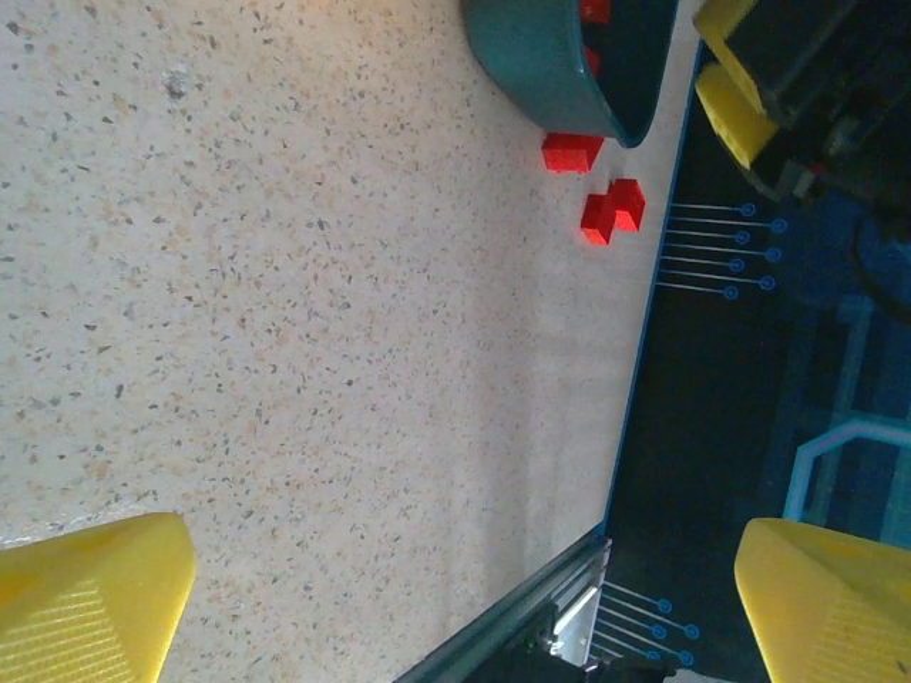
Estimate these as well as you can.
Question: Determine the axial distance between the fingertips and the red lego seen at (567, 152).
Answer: 0.324 m

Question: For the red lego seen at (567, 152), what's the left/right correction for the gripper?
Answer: right 0.068 m

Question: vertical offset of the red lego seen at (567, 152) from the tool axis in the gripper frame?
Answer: up 0.016 m

